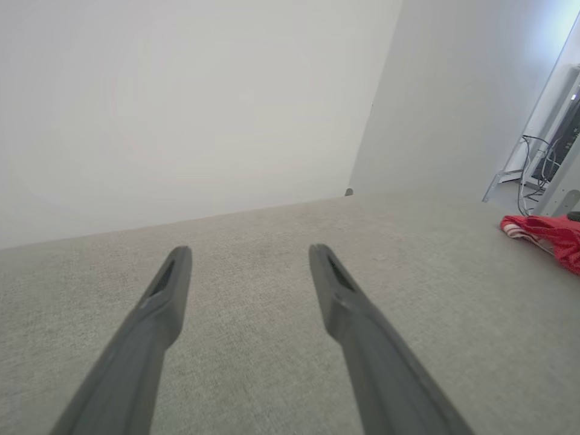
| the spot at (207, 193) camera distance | 0.53 m |
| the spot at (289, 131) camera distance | 0.58 m |
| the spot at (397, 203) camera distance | 0.49 m |
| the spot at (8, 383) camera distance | 0.15 m |
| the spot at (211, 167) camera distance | 0.51 m |
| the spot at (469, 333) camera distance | 0.25 m |
